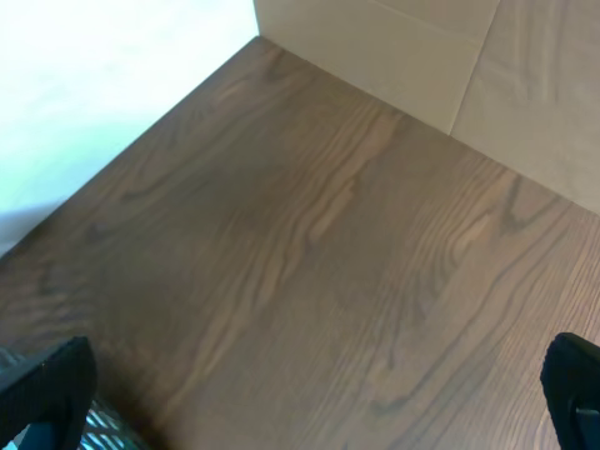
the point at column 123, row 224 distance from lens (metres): 0.62
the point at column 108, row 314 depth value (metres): 0.56
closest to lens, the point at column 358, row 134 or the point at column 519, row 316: point at column 519, row 316
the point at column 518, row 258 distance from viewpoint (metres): 0.54
